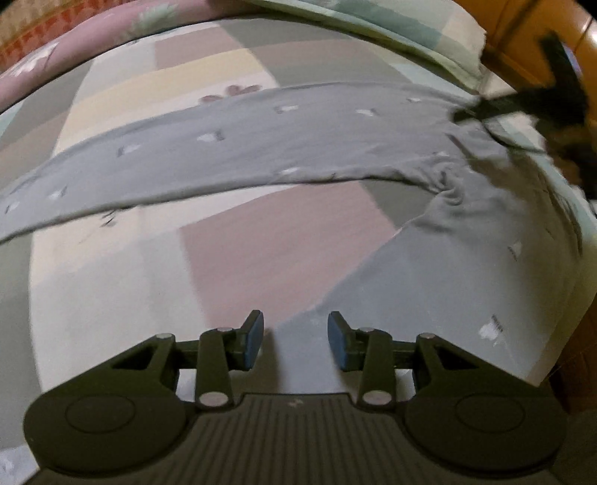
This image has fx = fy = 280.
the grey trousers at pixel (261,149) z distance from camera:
10.7 inches
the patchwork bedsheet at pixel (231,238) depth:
8.6 inches
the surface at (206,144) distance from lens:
10.7 inches
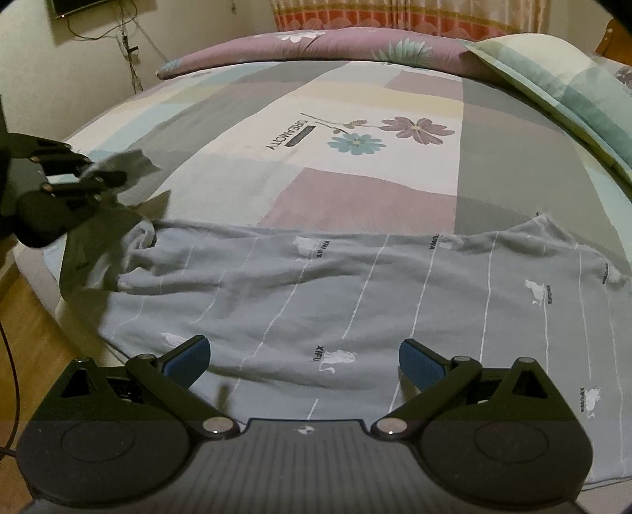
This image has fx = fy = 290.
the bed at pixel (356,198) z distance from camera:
10.8 inches
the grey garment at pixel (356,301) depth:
7.6 inches
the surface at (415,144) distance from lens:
13.5 inches
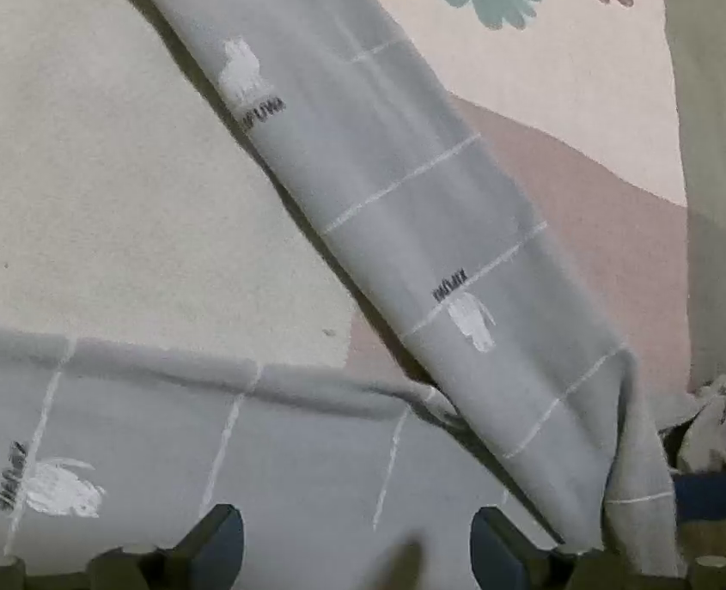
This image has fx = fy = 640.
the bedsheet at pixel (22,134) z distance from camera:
6.6 inches
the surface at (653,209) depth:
11.1 inches
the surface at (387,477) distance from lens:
7.5 inches
